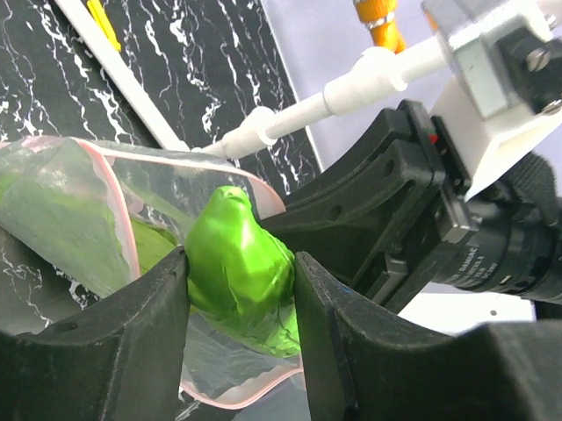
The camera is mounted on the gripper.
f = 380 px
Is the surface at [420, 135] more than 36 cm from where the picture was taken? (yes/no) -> no
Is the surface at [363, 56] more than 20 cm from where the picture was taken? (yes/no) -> yes
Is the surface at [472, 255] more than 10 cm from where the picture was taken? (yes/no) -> yes
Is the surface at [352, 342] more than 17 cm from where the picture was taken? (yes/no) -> no
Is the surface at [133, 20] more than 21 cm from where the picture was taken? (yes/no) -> yes
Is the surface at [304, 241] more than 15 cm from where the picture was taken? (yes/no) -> yes
